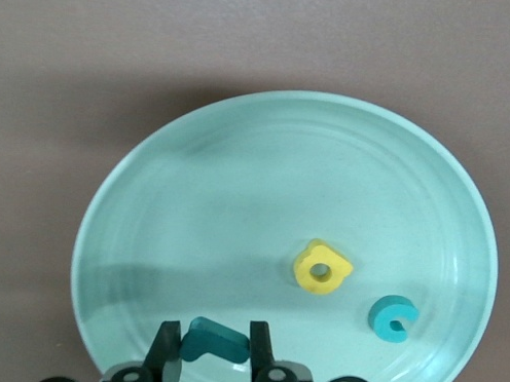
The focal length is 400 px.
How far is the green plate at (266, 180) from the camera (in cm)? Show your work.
True size ≈ 18.6 cm
Edges: (85, 215), (497, 271)
Apparent size = √((497 − 85)² + (271 − 215)²) = 416 px
Distance from the camera = focal length × true size / apparent size = 400 × 18.6 / 416 = 17.9 cm
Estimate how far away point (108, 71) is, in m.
0.18
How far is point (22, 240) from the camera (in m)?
0.20
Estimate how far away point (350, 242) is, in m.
0.20
